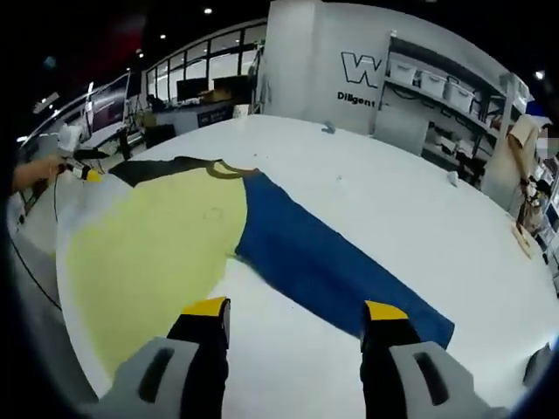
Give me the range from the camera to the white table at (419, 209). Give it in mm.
352mm.

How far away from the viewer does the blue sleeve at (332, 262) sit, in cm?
22.7cm.

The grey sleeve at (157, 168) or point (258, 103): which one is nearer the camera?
The grey sleeve at (157, 168).

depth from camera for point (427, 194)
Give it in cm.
42.3cm.

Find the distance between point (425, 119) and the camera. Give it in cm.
163.8cm.

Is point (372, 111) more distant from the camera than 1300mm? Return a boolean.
True

